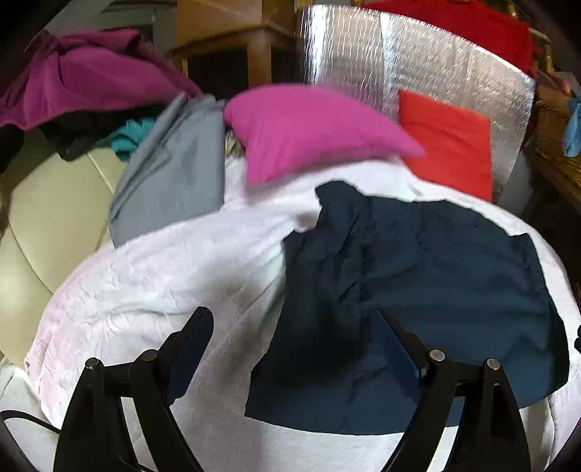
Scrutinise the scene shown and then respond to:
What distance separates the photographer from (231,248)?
334mm

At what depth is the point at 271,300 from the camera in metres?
0.25

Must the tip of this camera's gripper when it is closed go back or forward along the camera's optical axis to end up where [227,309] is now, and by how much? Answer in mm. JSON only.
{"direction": "forward", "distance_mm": 112}

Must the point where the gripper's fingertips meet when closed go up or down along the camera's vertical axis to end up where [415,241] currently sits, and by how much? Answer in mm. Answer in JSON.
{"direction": "up", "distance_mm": 43}

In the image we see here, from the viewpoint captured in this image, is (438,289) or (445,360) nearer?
(445,360)

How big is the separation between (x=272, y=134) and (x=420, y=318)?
33.4 centimetres

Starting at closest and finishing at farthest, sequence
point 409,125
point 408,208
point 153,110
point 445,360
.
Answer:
point 445,360
point 408,208
point 153,110
point 409,125

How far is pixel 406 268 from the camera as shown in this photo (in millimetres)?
211

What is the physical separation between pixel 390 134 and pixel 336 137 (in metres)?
0.14

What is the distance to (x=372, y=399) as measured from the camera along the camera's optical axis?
4.96 inches

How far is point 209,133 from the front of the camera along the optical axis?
43.9 cm

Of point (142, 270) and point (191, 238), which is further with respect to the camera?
point (191, 238)

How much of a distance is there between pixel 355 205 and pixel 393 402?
8.63 inches

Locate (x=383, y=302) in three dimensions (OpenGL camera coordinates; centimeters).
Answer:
(8.4, -4.9, -18.3)

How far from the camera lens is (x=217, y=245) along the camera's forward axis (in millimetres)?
340

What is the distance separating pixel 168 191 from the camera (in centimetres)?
38.7

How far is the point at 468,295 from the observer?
0.16m

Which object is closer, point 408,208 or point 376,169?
point 408,208

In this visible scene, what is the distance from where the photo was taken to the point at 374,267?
0.22 meters

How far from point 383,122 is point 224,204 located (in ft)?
1.26

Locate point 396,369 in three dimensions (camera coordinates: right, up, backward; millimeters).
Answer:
(45, -50, -76)

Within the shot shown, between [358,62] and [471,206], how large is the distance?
639 millimetres

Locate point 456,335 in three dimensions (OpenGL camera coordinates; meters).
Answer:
(0.142, -0.074, -0.140)

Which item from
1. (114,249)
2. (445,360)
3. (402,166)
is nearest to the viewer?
(445,360)

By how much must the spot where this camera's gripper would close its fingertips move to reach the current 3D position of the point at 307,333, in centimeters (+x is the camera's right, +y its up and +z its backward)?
(1.6, -3.9, -5.4)

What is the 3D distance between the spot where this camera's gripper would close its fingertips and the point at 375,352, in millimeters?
84

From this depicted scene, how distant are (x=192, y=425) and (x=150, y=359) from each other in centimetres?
15.8
